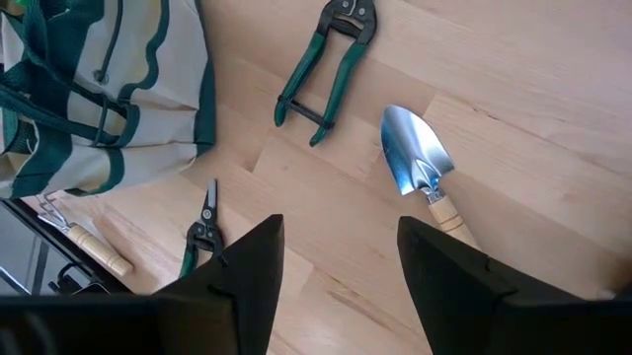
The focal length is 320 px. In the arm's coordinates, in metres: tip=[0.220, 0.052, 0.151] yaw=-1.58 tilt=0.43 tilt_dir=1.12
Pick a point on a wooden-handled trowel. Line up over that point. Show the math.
Wooden-handled trowel: at (418, 158)
Where the gripper would land: (403, 167)
Offset right in the picture ≈ 0.010 m
Offset up in the picture ≈ 0.007 m
Picture right, in the arm's axes = (cos(yaw), sin(yaw)) = (cos(-1.58), sin(-1.58)) = (-0.009, -1.000)
Picture up, in the arm's axes = (-sin(yaw), cos(yaw)) = (1.000, -0.009)
Move = offset right × picture right + offset up × picture up = 0.010 × (-0.009, -1.000) + 0.007 × (1.000, -0.009) = (0.007, -0.010) m
Goal = tip + move = (0.220, 0.052) + (0.007, -0.010) = (0.227, 0.042) m
Length of the move = √(0.007² + (-0.010)²) = 0.012 m
Lined up before moving (within 0.02 m)? 0.012 < 0.02, so yes
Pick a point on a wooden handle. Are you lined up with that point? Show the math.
Wooden handle: at (80, 236)
Where the gripper would land: (403, 167)
Offset right in the picture ≈ -0.382 m
Offset up in the picture ≈ -0.109 m
Picture right, in the arm's axes = (cos(yaw), sin(yaw)) = (cos(-1.58), sin(-1.58)) = (-0.009, -1.000)
Picture up, in the arm's axes = (-sin(yaw), cos(yaw)) = (1.000, -0.009)
Move = offset right × picture right + offset up × picture up = -0.382 × (-0.009, -1.000) + (-0.109) × (1.000, -0.009) = (-0.106, 0.383) m
Goal = tip + move = (0.220, 0.052) + (-0.106, 0.383) = (0.114, 0.435) m
Length of the move = √((-0.106)² + 0.383²) = 0.397 m
Lined up (within 0.02 m)? 0.397 ≥ 0.02, so no
